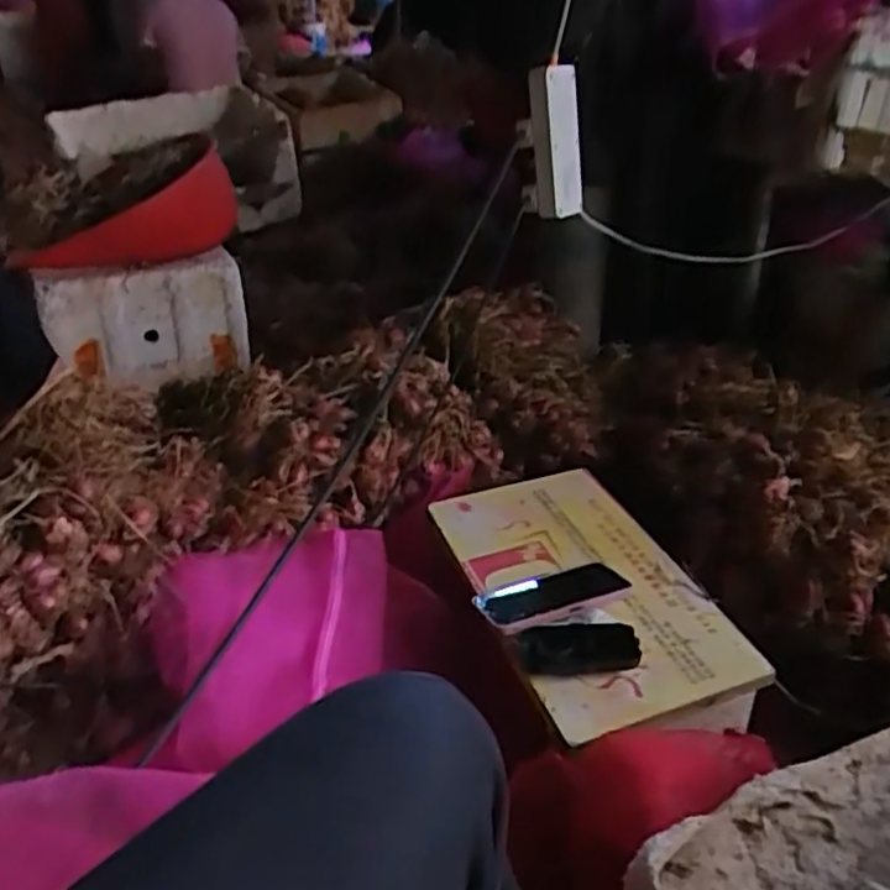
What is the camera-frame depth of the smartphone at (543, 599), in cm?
88.4
